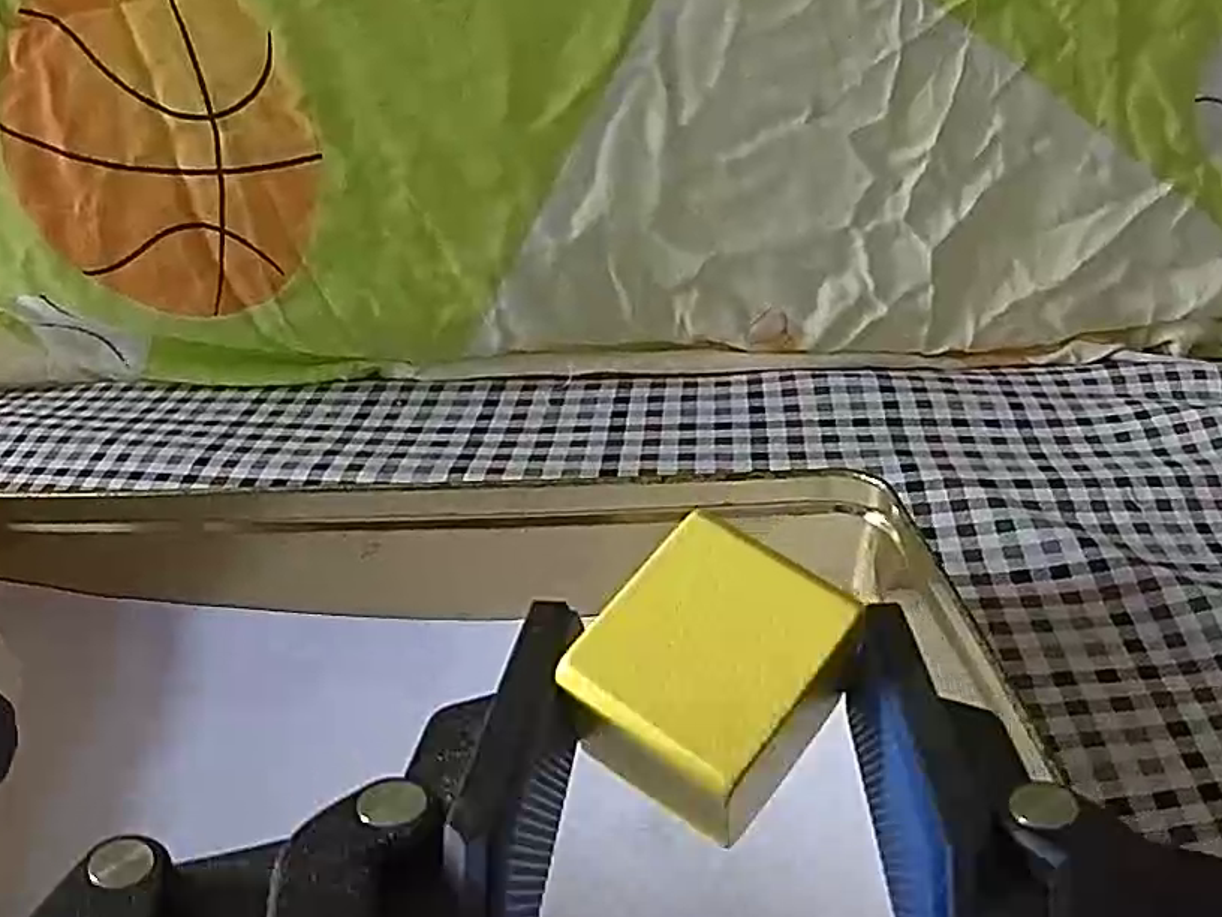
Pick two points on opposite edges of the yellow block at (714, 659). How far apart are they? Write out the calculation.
Actual size ≈ 3.2 cm
Edge pixels: (627, 779), (788, 559)
Apparent size = √((788 − 627)² + (779 − 559)²) = 273 px
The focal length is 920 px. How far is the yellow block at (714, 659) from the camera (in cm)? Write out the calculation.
Distance = focal length × actual size / apparent size = 920 × 3.2 / 273 = 10.8 cm
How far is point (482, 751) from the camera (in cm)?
8.5
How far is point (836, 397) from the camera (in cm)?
39.0
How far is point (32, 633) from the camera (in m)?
0.22
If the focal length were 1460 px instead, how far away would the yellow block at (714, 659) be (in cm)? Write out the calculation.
Distance = focal length × actual size / apparent size = 1460 × 3.2 / 273 = 17.1 cm
